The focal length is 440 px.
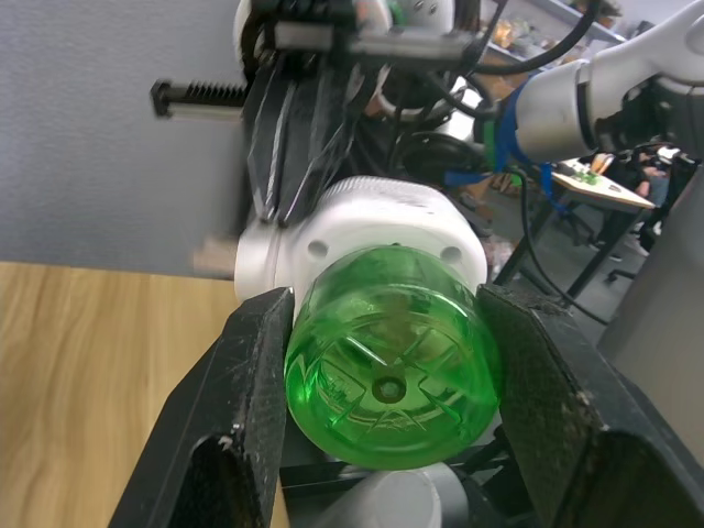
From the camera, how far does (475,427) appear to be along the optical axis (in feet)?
0.283

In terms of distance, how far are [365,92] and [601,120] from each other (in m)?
0.207

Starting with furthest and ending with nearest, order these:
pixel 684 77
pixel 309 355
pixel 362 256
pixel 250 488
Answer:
pixel 684 77 > pixel 362 256 > pixel 309 355 > pixel 250 488

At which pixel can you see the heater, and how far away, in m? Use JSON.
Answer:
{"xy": [381, 224], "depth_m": 0.113}

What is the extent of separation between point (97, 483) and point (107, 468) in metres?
0.013

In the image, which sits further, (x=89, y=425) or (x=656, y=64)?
(x=89, y=425)

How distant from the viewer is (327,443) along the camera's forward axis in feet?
0.290

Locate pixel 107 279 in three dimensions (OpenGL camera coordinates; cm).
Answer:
(-28.8, -1.8, -50.6)

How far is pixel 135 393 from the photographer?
0.410 meters

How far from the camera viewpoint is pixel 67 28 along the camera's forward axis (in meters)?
0.570

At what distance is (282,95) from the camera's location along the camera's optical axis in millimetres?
134

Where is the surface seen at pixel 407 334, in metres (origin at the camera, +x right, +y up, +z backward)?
(0.010, -0.013, -0.083)

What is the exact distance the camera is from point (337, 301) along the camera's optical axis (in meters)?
0.085

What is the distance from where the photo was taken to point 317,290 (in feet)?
0.340

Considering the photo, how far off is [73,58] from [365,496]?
0.671m

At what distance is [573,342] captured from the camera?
0.068m

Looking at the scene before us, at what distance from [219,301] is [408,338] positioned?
1.632 ft

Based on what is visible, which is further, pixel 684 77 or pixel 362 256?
pixel 684 77
